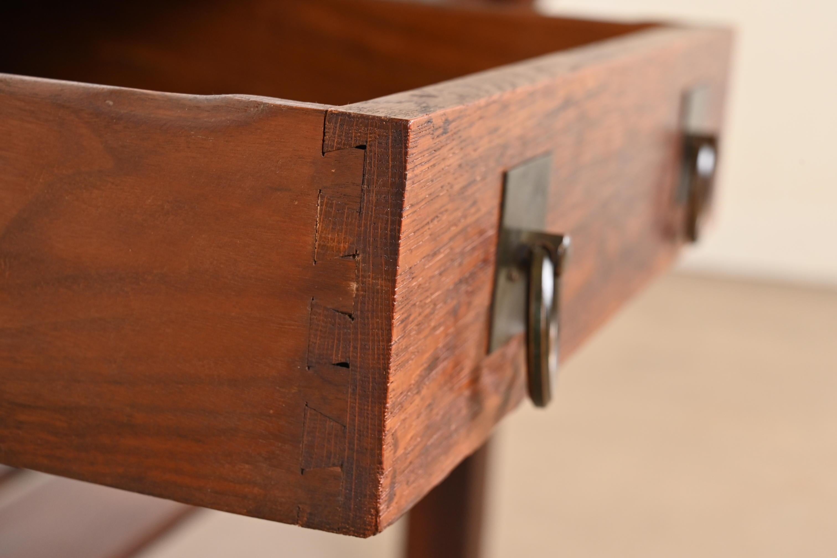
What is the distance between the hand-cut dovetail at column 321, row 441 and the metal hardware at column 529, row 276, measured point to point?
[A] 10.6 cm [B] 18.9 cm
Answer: A
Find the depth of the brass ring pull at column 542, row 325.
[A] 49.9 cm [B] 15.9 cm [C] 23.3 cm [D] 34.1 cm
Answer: A
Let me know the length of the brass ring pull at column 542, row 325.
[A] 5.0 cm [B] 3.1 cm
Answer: A
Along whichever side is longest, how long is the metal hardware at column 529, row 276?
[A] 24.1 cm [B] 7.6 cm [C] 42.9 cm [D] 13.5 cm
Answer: B
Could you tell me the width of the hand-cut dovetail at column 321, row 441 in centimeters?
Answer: 1.5 cm
